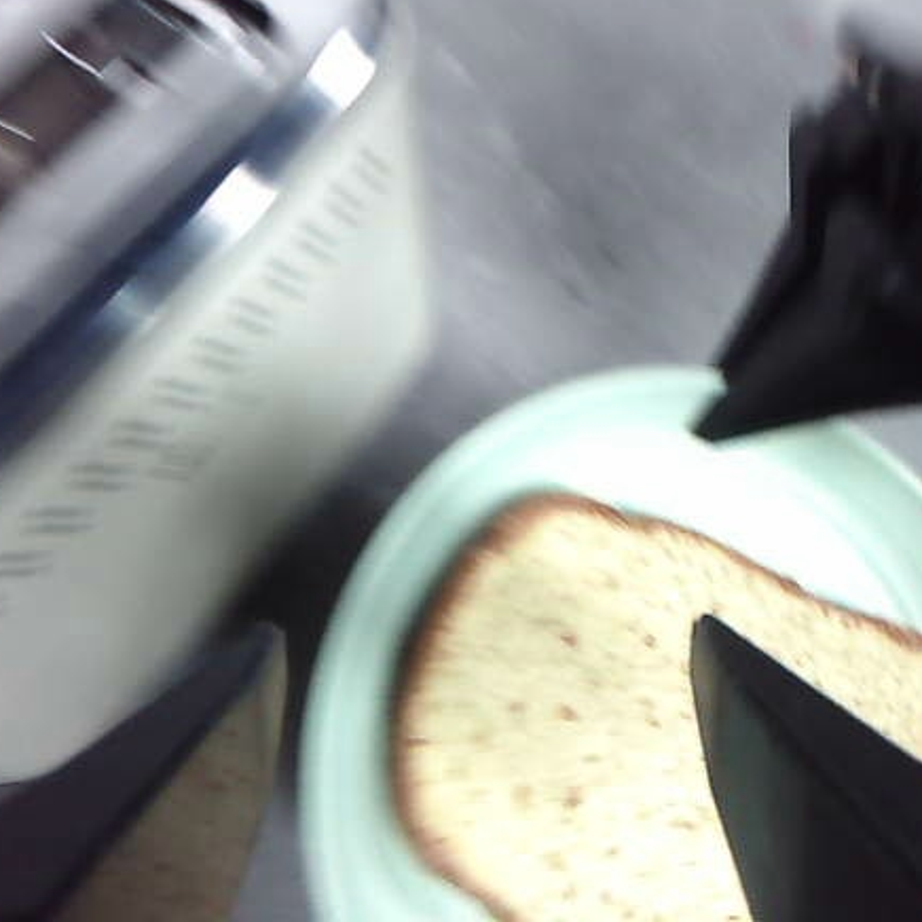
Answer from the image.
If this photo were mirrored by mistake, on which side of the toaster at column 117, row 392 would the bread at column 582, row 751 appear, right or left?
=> Left.
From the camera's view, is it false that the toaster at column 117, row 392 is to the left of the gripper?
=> No.
